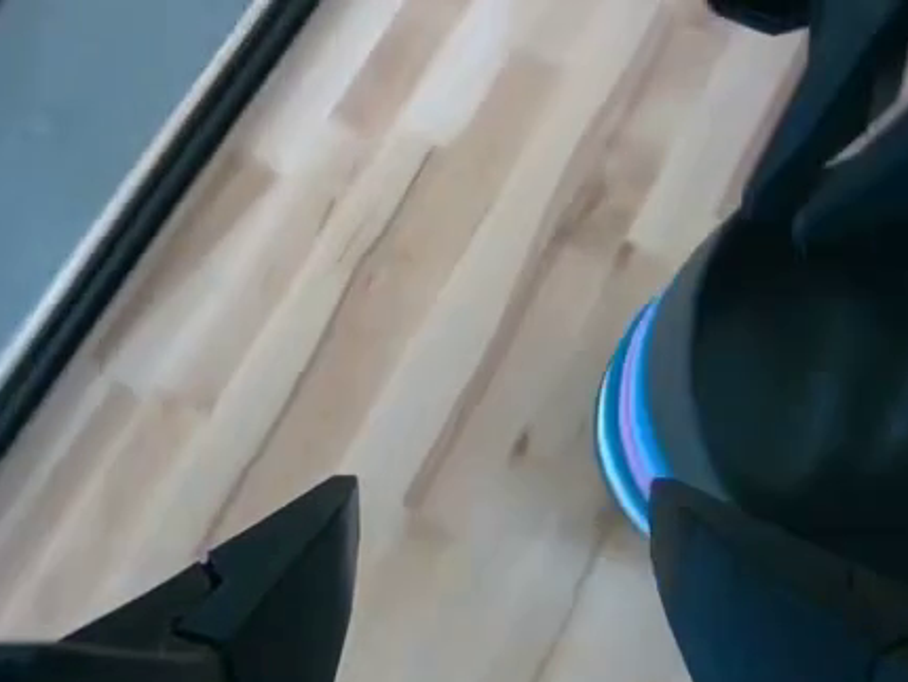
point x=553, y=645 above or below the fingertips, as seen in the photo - below
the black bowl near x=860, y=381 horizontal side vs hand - right
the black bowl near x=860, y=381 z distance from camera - 272 mm
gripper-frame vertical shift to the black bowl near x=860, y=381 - down by 35 mm
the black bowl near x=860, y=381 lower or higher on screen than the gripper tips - higher
